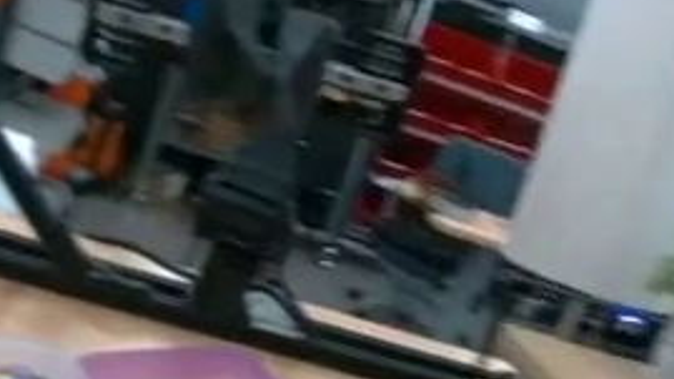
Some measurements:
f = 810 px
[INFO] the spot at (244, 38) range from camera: 406 mm
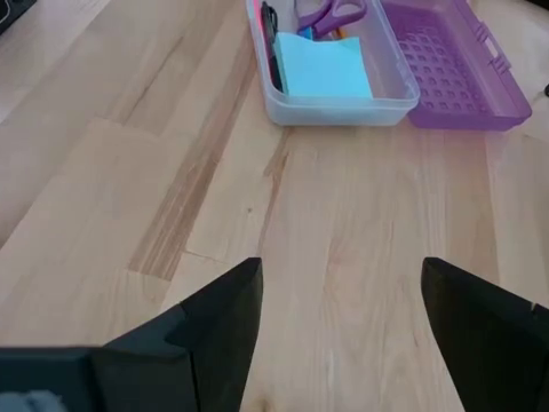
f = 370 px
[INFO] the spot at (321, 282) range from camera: 243 mm
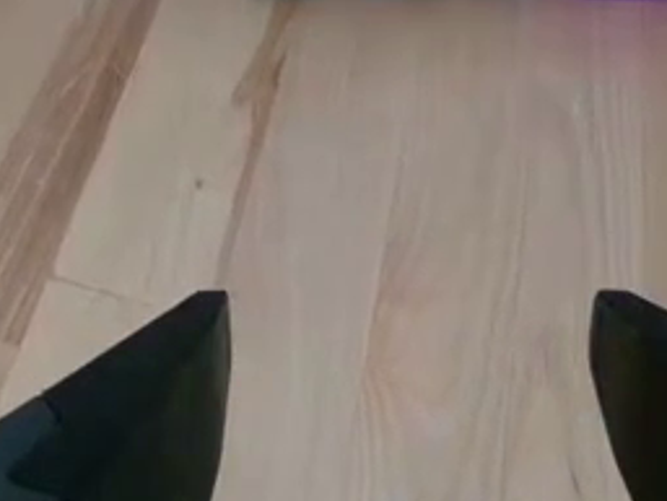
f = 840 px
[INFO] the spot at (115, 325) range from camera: 231 mm
